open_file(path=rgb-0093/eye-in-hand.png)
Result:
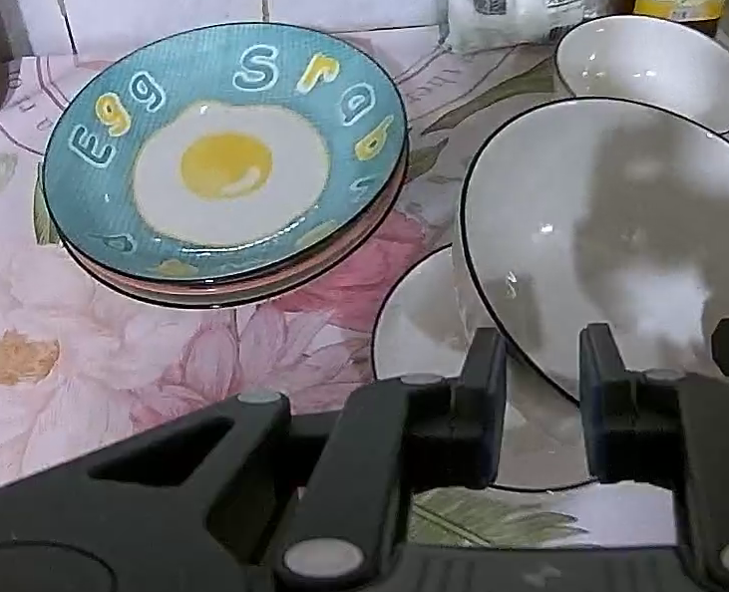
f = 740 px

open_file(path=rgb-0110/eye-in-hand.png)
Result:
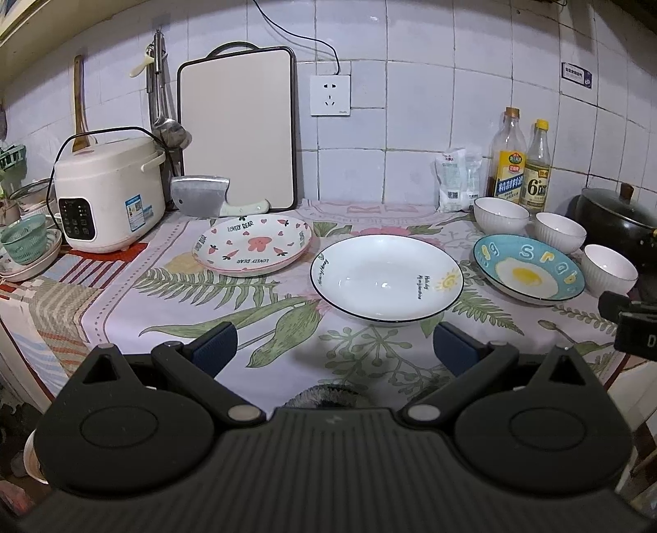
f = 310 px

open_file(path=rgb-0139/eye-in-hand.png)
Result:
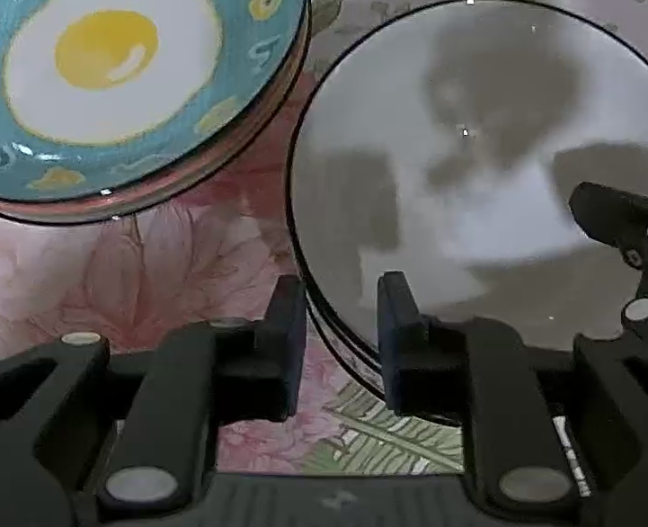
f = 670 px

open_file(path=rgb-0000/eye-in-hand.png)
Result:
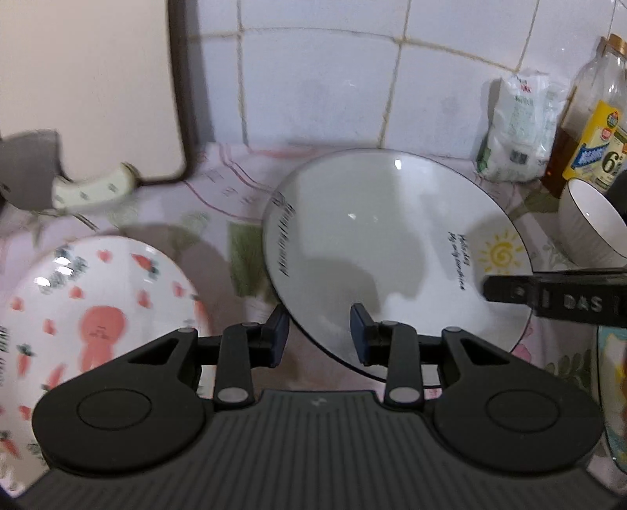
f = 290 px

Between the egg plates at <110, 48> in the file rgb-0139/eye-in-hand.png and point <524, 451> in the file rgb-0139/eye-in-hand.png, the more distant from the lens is the egg plates at <110, 48> in the file rgb-0139/eye-in-hand.png.
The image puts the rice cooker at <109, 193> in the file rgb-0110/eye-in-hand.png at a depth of 455 millimetres.
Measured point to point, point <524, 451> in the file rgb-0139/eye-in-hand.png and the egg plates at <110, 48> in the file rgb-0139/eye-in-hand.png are 287 millimetres apart.
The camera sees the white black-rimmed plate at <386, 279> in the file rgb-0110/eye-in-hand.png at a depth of 423 millimetres.
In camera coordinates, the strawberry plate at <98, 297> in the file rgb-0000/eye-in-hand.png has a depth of 167 millimetres.
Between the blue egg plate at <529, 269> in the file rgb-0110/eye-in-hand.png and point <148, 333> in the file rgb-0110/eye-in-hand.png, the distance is 581 millimetres.
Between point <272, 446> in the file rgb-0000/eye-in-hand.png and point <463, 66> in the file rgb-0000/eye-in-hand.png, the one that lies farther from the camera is point <463, 66> in the file rgb-0000/eye-in-hand.png.
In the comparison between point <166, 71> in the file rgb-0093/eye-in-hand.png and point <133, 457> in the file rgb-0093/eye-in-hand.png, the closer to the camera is point <133, 457> in the file rgb-0093/eye-in-hand.png.
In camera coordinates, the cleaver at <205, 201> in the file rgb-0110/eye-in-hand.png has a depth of 652 millimetres.
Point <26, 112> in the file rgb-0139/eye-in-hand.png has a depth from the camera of 285 millimetres.
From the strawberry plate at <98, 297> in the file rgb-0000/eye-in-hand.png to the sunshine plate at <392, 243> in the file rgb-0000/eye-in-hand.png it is 228 millimetres.
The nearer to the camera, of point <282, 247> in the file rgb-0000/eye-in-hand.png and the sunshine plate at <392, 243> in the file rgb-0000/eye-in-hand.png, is point <282, 247> in the file rgb-0000/eye-in-hand.png.
